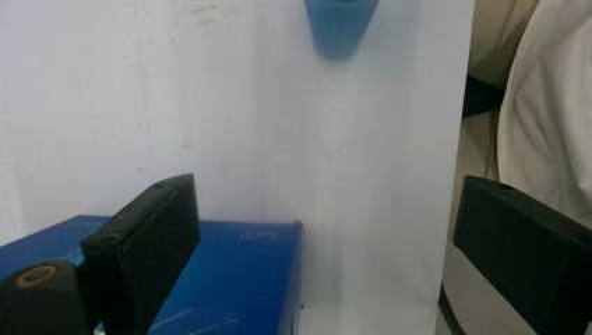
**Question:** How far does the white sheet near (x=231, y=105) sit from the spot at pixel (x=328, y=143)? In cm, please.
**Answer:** 9.8

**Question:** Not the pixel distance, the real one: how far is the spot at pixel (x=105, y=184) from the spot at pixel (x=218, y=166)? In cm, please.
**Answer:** 12.5

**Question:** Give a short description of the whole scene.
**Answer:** A white, slightly marked surface fills most of the view, with a blue tapered object partly visible at the top and a flat blue box-like object at the lower left. Black gripper jaws reach in from both sides, and pale cloth hangs beyond the surface's edge on the right.

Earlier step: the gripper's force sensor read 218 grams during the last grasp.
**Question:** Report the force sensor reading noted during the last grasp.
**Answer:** 218 grams

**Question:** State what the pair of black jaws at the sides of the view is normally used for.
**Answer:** Gripping and holding objects

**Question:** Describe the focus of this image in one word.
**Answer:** Soft

